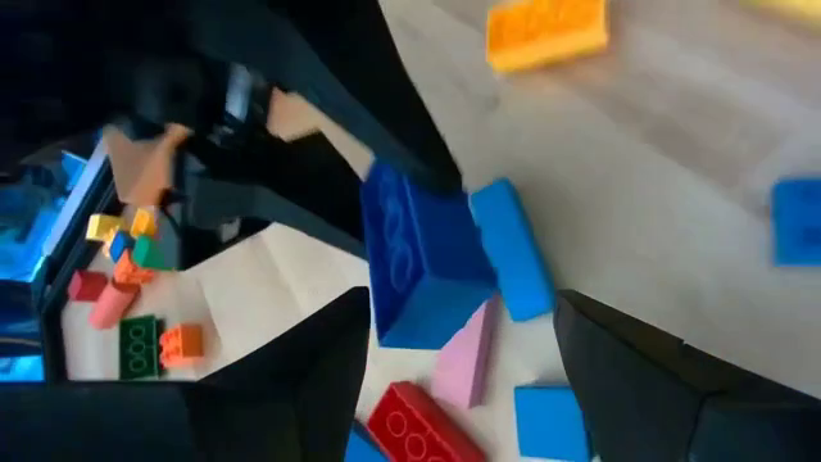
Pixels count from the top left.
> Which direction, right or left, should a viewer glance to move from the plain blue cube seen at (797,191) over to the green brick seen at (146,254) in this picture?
left
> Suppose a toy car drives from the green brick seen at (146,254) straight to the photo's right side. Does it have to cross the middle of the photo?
yes
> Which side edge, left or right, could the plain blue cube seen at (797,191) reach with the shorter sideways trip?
right
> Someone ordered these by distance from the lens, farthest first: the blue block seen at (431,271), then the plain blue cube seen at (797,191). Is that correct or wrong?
wrong
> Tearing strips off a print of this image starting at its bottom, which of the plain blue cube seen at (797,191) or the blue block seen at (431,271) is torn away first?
the blue block
